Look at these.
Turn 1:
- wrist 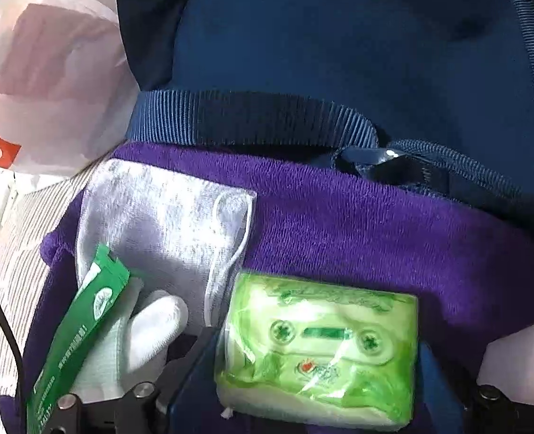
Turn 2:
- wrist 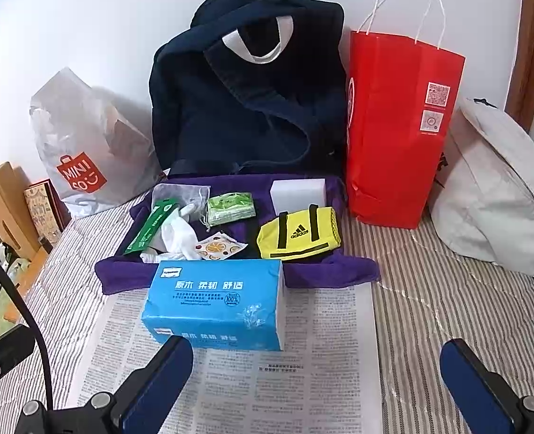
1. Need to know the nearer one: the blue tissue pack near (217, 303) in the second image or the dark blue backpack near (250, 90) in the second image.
The blue tissue pack, I think.
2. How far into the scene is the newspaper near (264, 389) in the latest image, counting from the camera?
The camera is 10.5 inches from the newspaper near (264, 389) in the latest image.
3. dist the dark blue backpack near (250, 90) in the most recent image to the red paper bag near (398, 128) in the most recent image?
Straight line: 9.6 inches.
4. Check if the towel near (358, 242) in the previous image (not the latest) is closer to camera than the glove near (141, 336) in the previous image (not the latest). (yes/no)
no
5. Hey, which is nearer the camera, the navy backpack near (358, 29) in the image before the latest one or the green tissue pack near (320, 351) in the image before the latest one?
The green tissue pack sits closer.
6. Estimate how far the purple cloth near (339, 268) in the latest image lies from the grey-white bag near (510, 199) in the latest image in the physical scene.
Looks like 9.2 inches.
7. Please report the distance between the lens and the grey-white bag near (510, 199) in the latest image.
I'd say 10.2 inches.
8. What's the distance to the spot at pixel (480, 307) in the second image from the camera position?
That's 11.5 inches.
